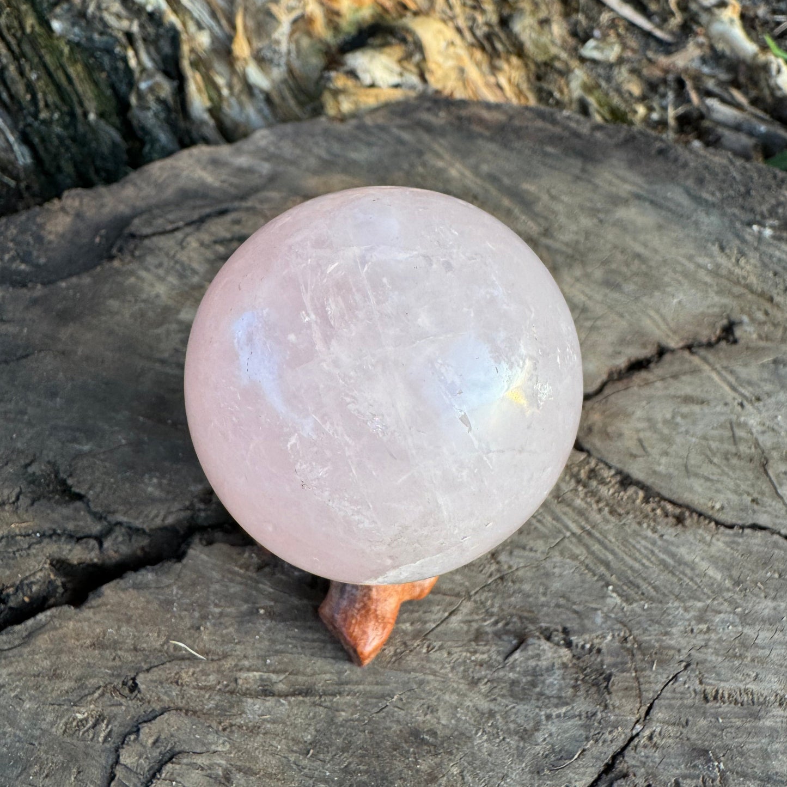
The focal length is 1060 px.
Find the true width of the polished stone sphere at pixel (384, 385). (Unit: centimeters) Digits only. 7.0
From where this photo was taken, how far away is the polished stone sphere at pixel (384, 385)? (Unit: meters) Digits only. 0.180
